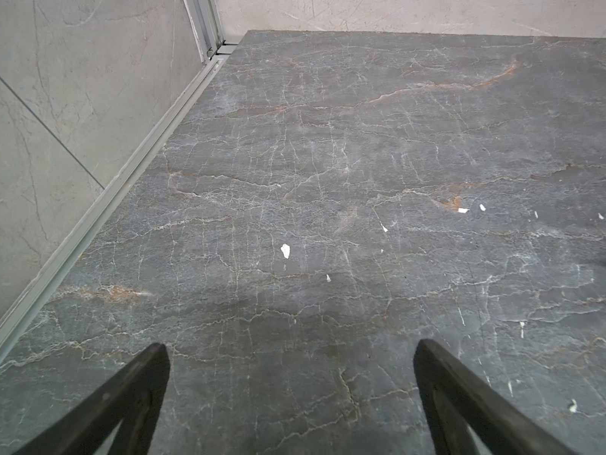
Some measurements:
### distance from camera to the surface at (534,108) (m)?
0.241 m

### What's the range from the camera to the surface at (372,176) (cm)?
20.7 cm

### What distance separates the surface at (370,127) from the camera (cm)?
23.9 cm

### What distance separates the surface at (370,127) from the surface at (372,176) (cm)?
5.8 cm

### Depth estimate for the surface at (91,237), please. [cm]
26.1 cm

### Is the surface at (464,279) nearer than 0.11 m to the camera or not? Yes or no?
no

